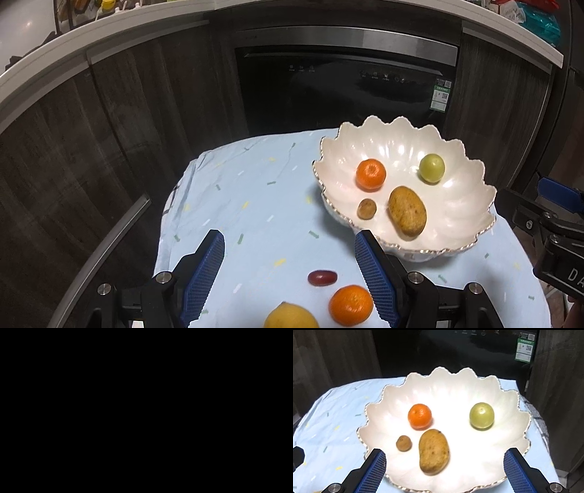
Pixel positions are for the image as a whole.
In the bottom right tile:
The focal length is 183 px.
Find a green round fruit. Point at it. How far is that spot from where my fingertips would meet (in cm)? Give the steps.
Where the fingertips would meet: pixel (445, 451), depth: about 12.9 cm
Green round fruit: pixel (481, 416), depth: about 32.0 cm
Ahead = object depth - fingertip depth = 32.0 - 12.9 = 19.1 cm
Right of the fingertips: about 6.5 cm
Down from the fingertips: about -0.9 cm
Distance = sqrt(ahead^2 + right^2 + down^2) = sqrt(19.1^2 + 6.5^2 + (-0.9)^2) = 20.2 cm
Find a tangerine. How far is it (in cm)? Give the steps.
Position in the image: (420, 416)
Opposite edges: (407, 419), (431, 414)
Apparent size = sqrt((431 - 407)^2 + (419 - 414)^2) = 25 px
Real size: about 4.6 cm
Distance from the camera = focal length * real size / apparent size = 183 * 4.6 / 25 = 33.7 cm
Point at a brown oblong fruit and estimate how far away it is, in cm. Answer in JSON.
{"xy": [434, 451], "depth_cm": 26.9}
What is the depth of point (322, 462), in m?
0.286
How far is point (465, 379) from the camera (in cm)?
39.3
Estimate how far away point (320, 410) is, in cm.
40.2
